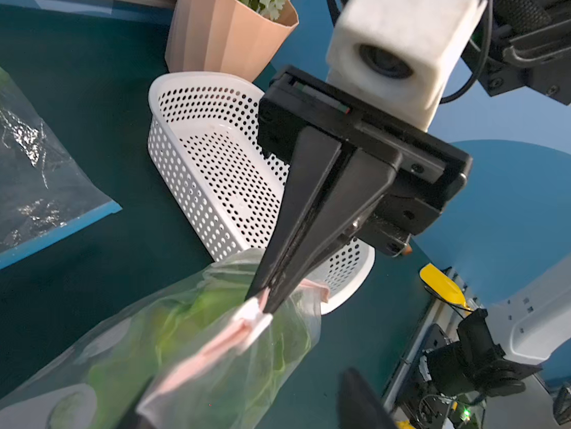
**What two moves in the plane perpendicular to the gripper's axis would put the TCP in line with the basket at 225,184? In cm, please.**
left 4.3, then down 14.5

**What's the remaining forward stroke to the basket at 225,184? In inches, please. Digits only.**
15.4

